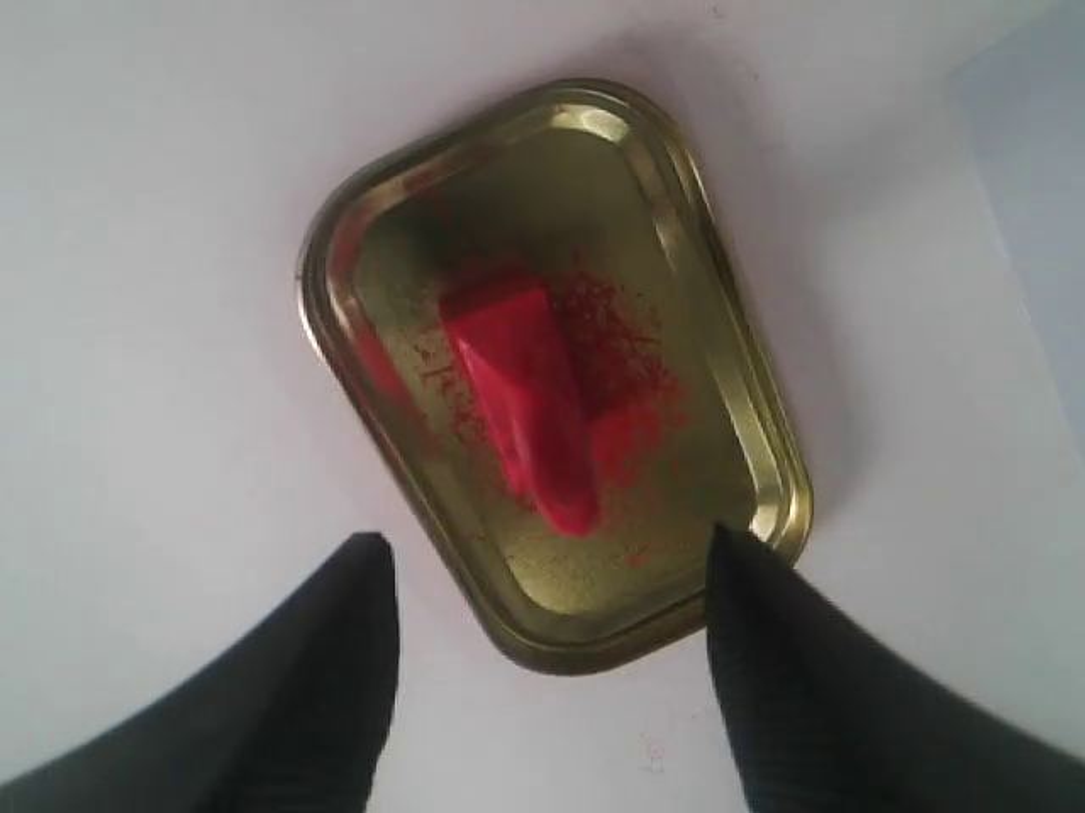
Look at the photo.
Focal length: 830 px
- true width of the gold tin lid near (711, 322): 8.5 cm
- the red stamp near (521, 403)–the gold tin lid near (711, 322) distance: 5.9 cm
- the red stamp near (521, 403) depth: 14.7 cm
